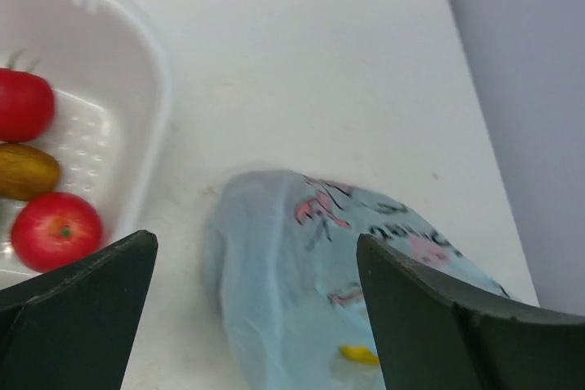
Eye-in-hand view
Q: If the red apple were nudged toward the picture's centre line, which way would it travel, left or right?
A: right
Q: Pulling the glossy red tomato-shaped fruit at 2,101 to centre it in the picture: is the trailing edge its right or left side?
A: left
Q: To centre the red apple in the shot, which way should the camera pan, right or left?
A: left
